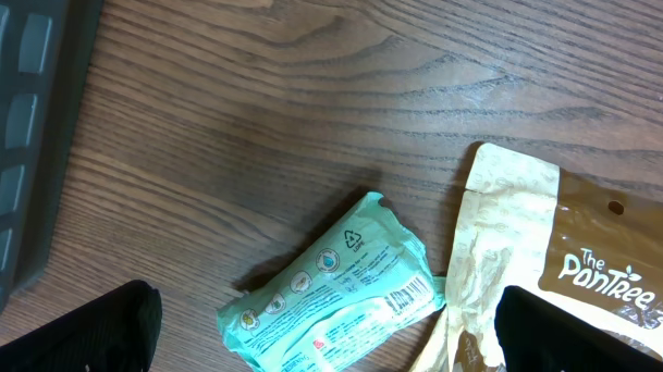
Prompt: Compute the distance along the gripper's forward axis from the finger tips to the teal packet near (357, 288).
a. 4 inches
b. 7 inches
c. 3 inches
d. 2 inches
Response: c. 3 inches

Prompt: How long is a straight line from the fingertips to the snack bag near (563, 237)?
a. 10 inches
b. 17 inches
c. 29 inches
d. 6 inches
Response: d. 6 inches

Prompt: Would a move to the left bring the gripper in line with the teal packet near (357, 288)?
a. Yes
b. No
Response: b. No

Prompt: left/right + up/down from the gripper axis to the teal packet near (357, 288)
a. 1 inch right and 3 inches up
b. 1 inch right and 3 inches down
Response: b. 1 inch right and 3 inches down

